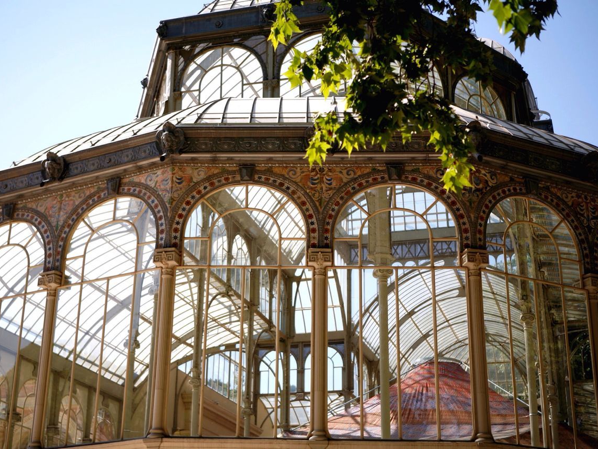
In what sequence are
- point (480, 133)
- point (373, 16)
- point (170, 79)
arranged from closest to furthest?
point (373, 16) < point (480, 133) < point (170, 79)

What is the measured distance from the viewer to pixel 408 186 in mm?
21464

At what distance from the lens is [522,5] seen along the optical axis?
1227cm

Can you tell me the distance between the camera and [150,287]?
832 inches

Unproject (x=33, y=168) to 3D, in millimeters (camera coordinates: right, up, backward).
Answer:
(-6758, 1419, -23055)

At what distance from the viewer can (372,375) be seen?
74.6ft

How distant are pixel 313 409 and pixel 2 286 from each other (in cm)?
883

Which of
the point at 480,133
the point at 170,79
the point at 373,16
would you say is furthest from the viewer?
the point at 170,79

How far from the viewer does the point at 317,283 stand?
20.7m

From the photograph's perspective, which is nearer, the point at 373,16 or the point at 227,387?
the point at 373,16

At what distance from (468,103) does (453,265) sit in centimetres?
734

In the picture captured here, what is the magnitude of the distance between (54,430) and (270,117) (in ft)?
29.7

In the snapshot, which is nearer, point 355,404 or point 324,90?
point 324,90

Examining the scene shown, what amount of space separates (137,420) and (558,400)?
10980mm

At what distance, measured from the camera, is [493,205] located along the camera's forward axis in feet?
70.6

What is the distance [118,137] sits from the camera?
900 inches

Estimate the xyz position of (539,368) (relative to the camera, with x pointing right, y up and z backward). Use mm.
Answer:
(5628, -3368, -21354)

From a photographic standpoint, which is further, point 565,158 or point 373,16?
point 565,158

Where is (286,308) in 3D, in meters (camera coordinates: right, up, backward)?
(-0.32, -2.09, -22.79)

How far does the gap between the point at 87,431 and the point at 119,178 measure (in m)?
6.02

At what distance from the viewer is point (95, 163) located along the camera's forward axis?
22.4 metres

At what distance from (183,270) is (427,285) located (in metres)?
6.73

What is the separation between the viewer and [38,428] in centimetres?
2082
